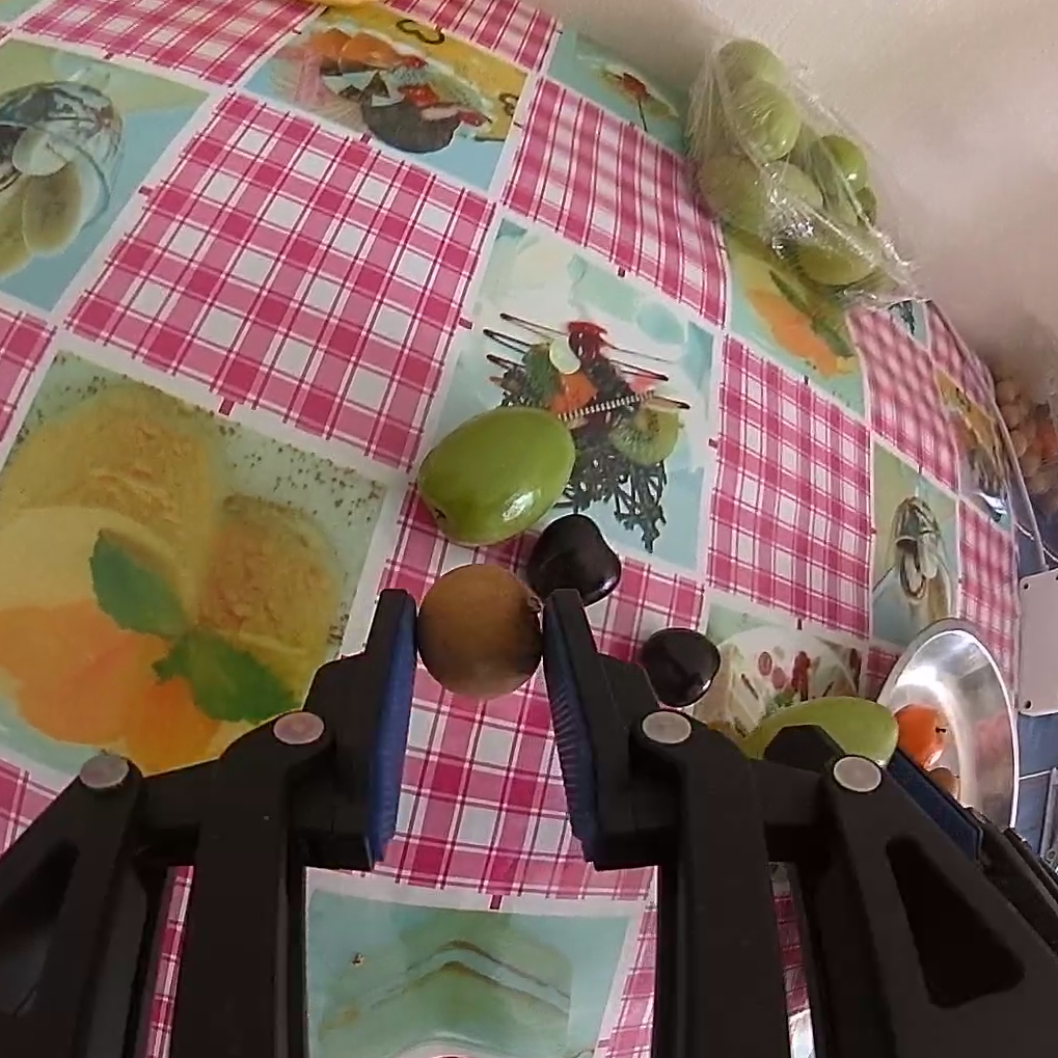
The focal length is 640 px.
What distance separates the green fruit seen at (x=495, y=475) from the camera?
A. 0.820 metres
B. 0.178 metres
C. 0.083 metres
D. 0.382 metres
B

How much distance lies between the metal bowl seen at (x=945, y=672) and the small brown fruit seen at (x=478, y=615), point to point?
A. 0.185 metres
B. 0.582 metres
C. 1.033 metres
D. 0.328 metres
D

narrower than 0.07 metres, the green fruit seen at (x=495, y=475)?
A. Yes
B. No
A

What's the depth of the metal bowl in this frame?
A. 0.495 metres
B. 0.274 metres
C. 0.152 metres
B

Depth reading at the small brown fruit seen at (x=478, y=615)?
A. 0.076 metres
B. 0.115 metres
B

